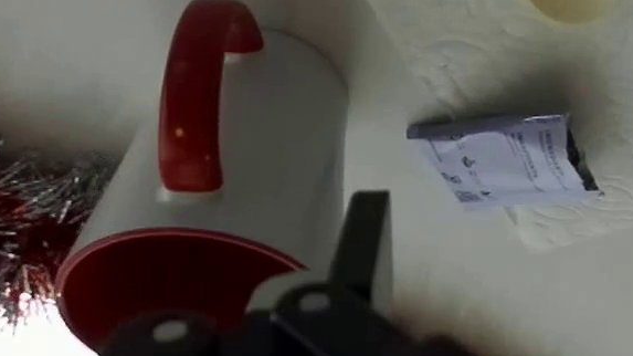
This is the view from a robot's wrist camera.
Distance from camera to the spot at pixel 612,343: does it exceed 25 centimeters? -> yes
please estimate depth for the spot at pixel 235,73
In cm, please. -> 29.1 centimeters
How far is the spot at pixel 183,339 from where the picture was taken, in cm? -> 11.2 centimeters
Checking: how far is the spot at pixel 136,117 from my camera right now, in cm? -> 36.7 centimeters
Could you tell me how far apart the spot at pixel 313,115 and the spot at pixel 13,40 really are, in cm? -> 13.0 centimeters
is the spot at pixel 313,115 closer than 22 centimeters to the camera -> no
